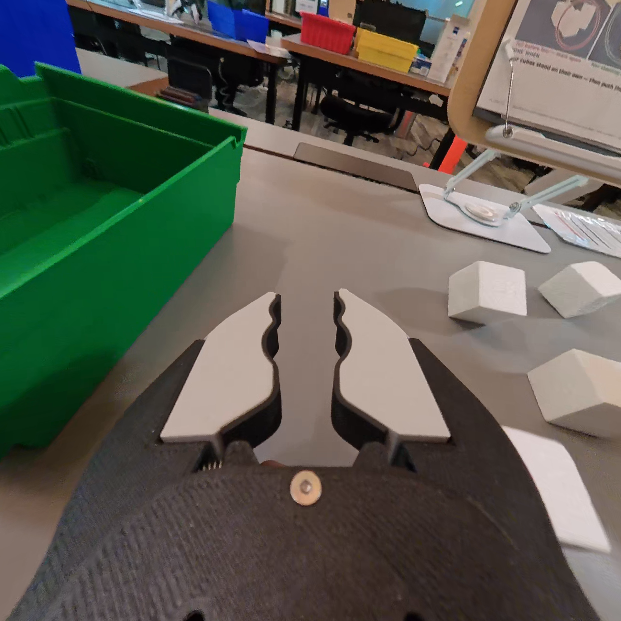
depth of point (37, 7) (centimetres)	34.2
point (290, 363)–point (476, 418) distance (centimetres)	16.0
point (476, 418) distance to camera (centimetres)	6.7
point (210, 429) depth from viewpoint (centimetres)	6.4
point (290, 363) distance from viewpoint (centimetres)	21.4
point (383, 322) camera depth (centimetres)	10.1
